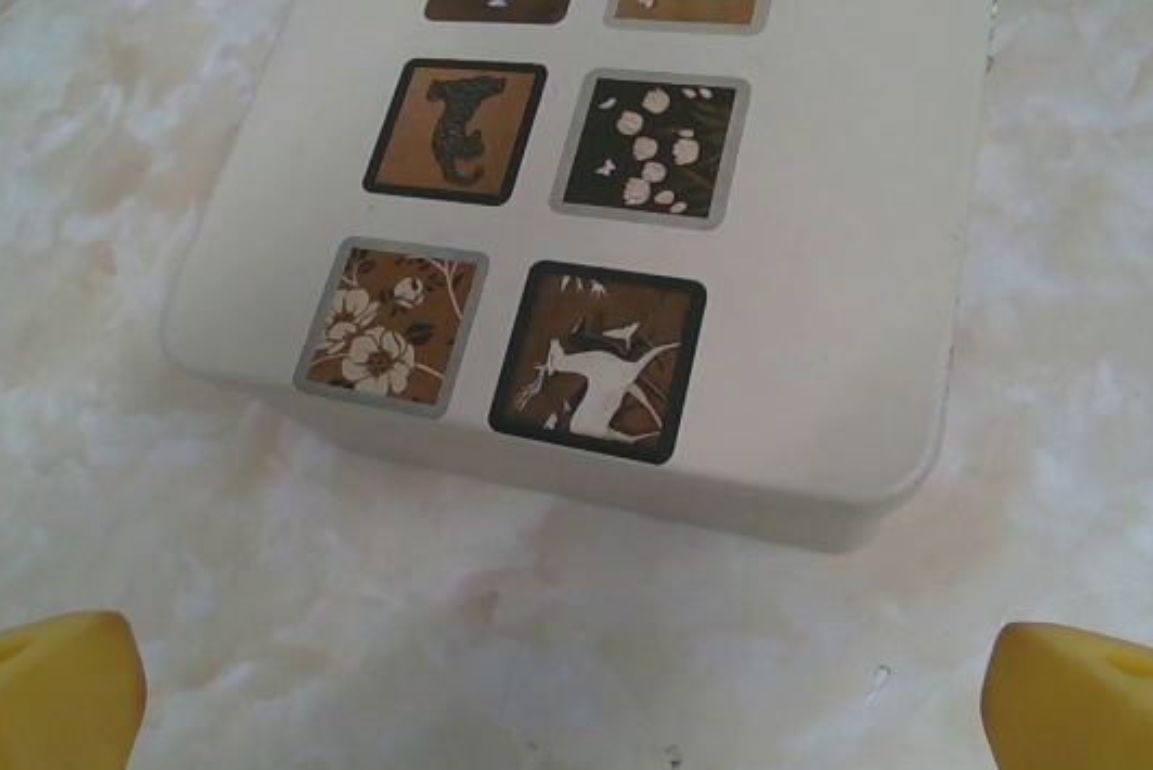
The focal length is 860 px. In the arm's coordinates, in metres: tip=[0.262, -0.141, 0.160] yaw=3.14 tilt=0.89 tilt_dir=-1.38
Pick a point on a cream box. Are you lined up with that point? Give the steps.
Cream box: at (828, 259)
Going straight down, the gripper lands at: (687, 697)
Gap right in the image ≈ 0.041 m
Gap up in the image ≈ 0.080 m
Image right, in the arm's axes = (cos(yaw), sin(yaw)) = (cos(3.14), sin(3.14)) = (-1.000, 0.002)
Image up, in the arm's axes = (-sin(yaw), cos(yaw)) = (-0.002, -1.000)
Move = gap right × image right + gap up × image up = 0.041 × (-1.000, 0.002) + 0.080 × (-0.002, -1.000) = (-0.041, -0.080) m
Goal = tip + move = (0.262, -0.141) + (-0.041, -0.080) = (0.221, -0.221) m
Distance to move = √((-0.041)² + (-0.080)²) = 0.090 m
Lined up (within 0.02 m)? 0.090 ≥ 0.02, so no
